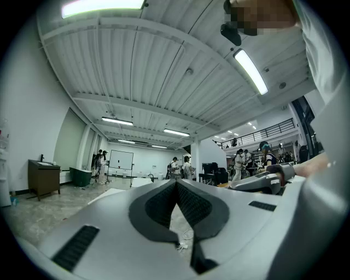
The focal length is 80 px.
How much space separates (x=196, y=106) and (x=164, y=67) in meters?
1.516

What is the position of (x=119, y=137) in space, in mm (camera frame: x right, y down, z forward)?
(-3763, -169, 4954)

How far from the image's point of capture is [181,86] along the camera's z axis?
1.829 m

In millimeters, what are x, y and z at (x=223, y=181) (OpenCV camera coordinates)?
(1669, 1442, 2430)

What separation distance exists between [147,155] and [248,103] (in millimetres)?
6424

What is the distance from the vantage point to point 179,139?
5.412 meters

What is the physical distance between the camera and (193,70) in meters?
1.400

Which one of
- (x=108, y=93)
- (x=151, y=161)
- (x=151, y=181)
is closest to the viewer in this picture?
(x=108, y=93)

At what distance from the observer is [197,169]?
14.797 ft

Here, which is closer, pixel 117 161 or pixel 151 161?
pixel 117 161

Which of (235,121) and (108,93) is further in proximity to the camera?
(235,121)

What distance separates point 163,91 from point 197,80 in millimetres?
901

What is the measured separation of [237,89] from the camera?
5.453ft

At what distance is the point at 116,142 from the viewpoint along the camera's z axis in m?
5.319

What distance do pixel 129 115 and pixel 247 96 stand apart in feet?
13.655

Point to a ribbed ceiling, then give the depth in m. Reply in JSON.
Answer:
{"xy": [164, 71], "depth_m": 1.463}

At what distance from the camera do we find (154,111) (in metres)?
2.492

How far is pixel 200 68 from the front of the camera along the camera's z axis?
1.335 metres
